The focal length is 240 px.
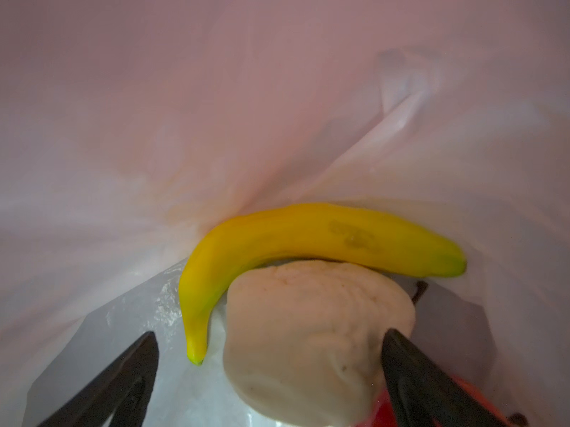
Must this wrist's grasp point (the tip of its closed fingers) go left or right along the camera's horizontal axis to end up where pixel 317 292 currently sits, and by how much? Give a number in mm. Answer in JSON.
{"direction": "right", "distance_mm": 21}

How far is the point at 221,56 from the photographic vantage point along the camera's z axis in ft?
0.616

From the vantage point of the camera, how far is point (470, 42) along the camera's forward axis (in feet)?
0.500

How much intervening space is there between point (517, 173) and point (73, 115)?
0.342m

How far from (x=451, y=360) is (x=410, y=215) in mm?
73

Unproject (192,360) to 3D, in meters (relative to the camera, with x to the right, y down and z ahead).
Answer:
(-0.056, 0.082, 0.141)

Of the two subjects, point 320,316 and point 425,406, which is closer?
point 425,406

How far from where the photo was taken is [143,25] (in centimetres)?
20.7

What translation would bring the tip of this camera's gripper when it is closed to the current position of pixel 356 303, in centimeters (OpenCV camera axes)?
(3.7, -1.4, 0.9)

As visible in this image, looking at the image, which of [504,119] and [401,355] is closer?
[401,355]

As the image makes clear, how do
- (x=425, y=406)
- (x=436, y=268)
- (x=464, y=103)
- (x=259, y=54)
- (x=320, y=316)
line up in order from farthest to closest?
(x=259, y=54)
(x=464, y=103)
(x=436, y=268)
(x=320, y=316)
(x=425, y=406)

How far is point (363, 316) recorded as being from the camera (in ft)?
0.337

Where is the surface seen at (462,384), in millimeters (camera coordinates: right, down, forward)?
(89, 80, 130)

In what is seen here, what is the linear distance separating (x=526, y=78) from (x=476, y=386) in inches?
6.20

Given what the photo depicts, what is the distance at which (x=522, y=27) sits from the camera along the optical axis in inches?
5.82

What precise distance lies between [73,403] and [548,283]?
19.9cm

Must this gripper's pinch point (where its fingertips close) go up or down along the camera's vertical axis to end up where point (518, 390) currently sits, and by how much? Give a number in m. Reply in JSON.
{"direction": "down", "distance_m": 0.031}

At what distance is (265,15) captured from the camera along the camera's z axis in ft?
0.604

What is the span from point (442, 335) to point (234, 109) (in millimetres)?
187

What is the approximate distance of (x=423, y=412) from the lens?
0.083 m

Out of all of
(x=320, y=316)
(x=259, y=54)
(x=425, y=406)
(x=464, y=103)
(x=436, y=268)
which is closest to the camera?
(x=425, y=406)

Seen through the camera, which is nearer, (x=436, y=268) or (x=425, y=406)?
(x=425, y=406)

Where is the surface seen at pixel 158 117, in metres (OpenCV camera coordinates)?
(-0.107, -0.076, 0.192)

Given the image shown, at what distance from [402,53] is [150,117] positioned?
0.194 m

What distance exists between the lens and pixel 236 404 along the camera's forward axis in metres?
0.149

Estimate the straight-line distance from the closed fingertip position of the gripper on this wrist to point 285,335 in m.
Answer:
0.009

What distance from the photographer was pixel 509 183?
0.139 meters
